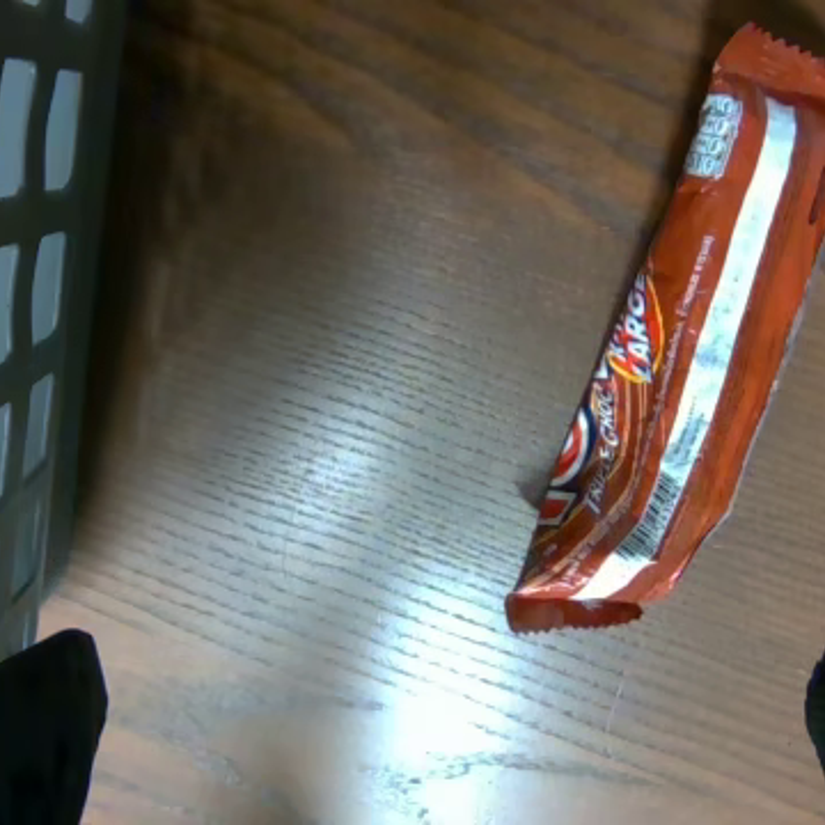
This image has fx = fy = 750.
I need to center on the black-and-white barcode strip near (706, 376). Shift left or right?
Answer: right
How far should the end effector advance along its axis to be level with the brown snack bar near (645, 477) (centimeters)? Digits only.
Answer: 10.7
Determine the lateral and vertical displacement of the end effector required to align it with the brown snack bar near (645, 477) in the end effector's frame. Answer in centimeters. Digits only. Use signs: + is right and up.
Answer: [5.5, -3.5]
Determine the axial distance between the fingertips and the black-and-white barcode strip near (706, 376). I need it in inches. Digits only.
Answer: 4.2
